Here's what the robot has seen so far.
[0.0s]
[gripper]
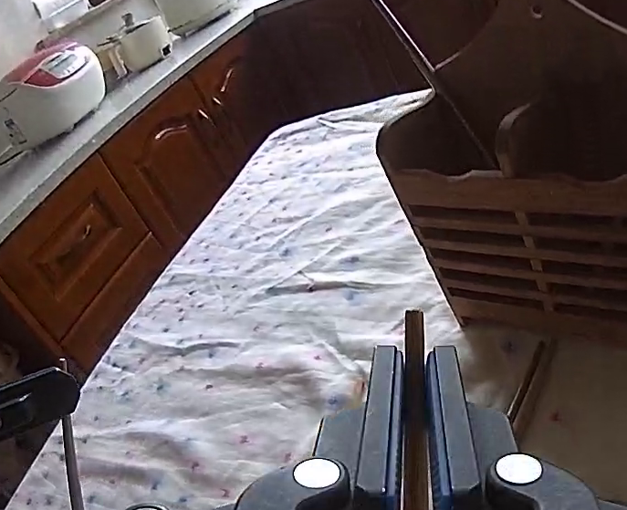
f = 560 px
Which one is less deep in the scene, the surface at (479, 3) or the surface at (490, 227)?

The surface at (490, 227).

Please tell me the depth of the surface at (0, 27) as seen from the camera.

146.0 centimetres.

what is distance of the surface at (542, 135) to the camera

24.2 centimetres.

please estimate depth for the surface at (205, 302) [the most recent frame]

50.3 centimetres.

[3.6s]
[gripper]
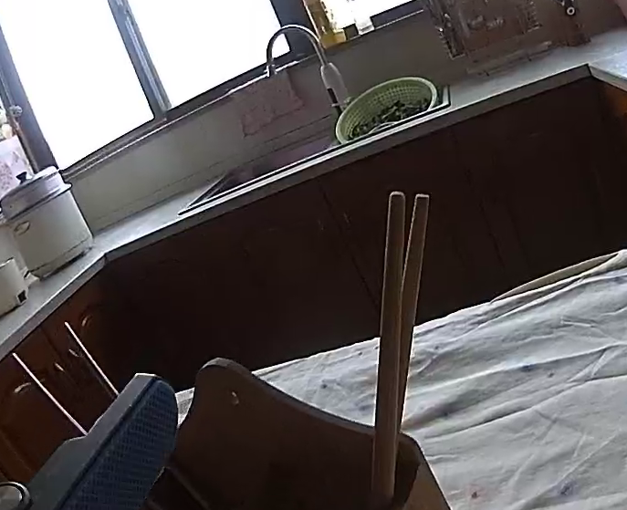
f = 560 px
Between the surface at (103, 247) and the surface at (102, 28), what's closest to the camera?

The surface at (103, 247).

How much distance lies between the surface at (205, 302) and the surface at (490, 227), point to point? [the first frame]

30.5 centimetres.

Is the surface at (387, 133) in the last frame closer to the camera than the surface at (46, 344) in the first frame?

Nope.

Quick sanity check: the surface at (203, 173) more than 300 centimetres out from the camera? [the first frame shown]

Nope.

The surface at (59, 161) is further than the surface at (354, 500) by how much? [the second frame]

220.4 centimetres.

